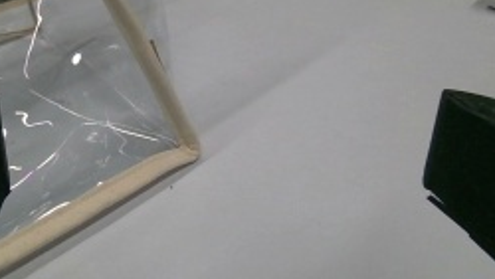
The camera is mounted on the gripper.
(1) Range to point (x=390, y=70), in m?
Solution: 0.277 m
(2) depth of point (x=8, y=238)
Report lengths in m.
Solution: 0.161 m
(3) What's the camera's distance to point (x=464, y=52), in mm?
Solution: 293 mm
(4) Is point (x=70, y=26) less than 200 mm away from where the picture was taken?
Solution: No
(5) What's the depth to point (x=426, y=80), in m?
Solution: 0.266 m
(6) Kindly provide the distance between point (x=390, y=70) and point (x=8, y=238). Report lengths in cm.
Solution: 23.0 cm
